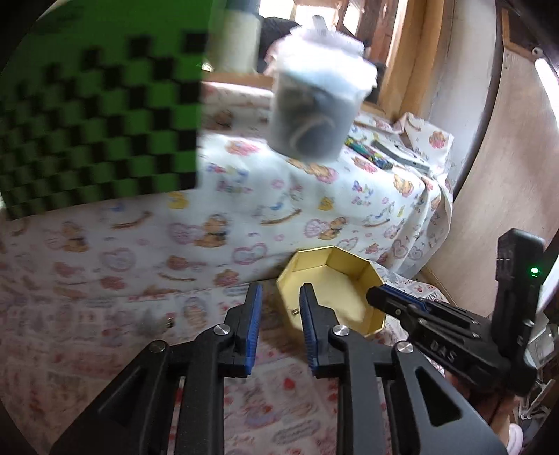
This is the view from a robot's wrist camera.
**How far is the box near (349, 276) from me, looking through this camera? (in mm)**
~277 mm.

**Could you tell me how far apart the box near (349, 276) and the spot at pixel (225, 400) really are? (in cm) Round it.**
~22 cm.

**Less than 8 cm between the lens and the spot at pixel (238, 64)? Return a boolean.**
False

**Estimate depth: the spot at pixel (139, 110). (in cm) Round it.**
~8 cm.

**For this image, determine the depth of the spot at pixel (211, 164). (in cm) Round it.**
~15 cm.

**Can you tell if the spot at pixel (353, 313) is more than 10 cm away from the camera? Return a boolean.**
True

